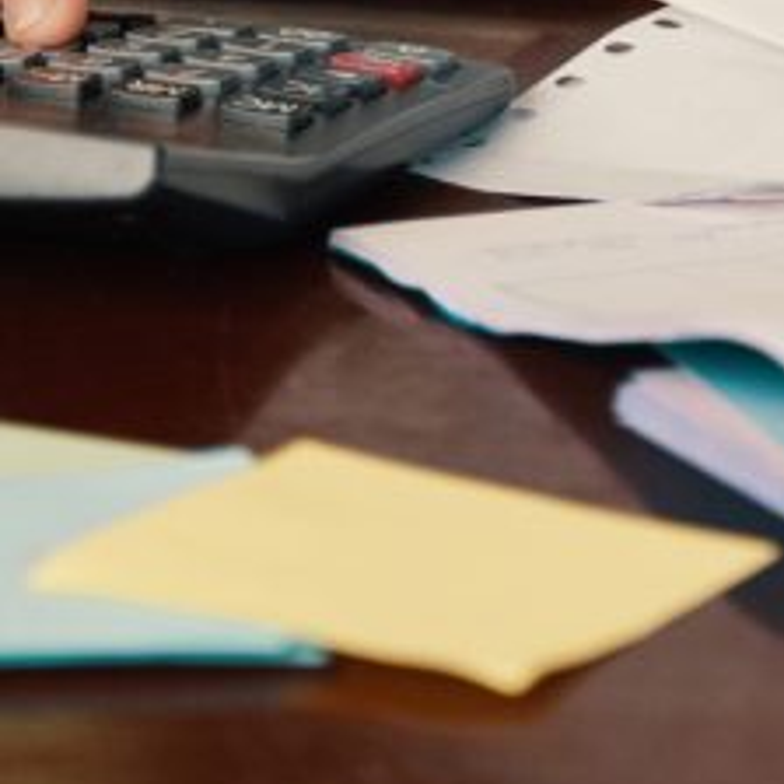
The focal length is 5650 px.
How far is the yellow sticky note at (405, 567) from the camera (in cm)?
82.2
